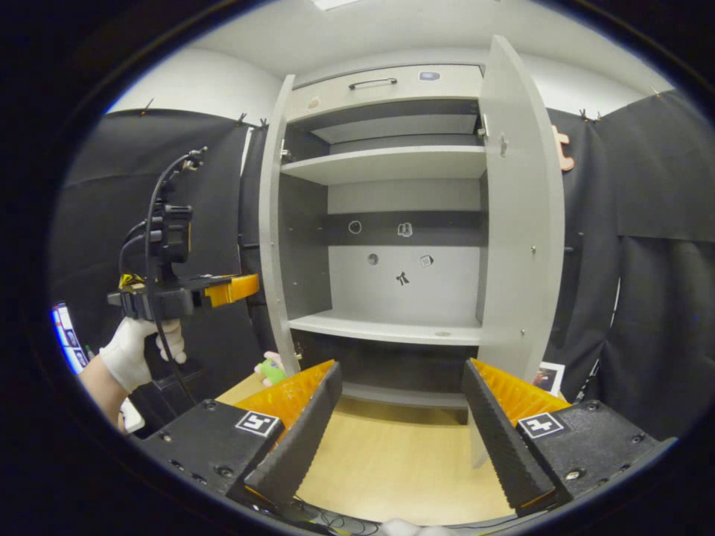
(1) Can you tell me which is farther away, the spot at pixel [543, 184] or the spot at pixel [413, 246]?
a) the spot at pixel [543, 184]
b) the spot at pixel [413, 246]
Solution: b
(2) How far off is the spot at pixel [457, 251] from whoever took this picture?
a) 148.1 centimeters
b) 71.8 centimeters
c) 34.8 centimeters
d) 305.6 centimeters
Solution: b
(3) Between the spot at pixel [294, 429] and the spot at pixel [363, 106], which is at greater depth?
a) the spot at pixel [294, 429]
b) the spot at pixel [363, 106]
Solution: b
(4) how far is it the spot at pixel [363, 106] to the spot at pixel [457, 251]
a) 89.3 centimeters
b) 56.5 centimeters
c) 22.7 centimeters
d) 35.8 centimeters
Solution: b
(5) Any idea how far the spot at pixel [430, 447] is from the spot at pixel [413, 246]?
a) 73.4 centimeters
b) 104.4 centimeters
Solution: a
(6) I want to know how far the spot at pixel [279, 118] is from the camera.
a) 25.2 centimeters
b) 46.9 centimeters
Solution: b
(7) The spot at pixel [430, 447] is how far from the camera?
a) 204.5 centimeters
b) 48.6 centimeters
c) 23.7 centimeters
d) 99.7 centimeters
Solution: b
